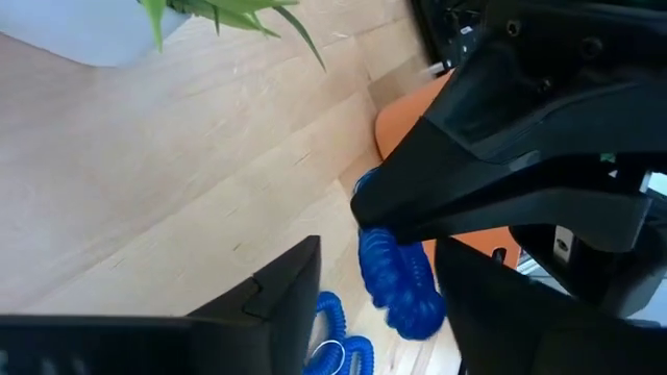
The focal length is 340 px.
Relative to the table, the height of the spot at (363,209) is 4.1 in.
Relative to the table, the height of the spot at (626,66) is 6.7 in.
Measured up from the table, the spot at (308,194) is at 0.0 in.
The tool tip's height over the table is 3.9 in.
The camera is 6.3 in above the table.
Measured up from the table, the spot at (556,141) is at 6.0 in.
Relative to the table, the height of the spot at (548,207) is 5.8 in.
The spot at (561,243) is 5.6 in above the table.
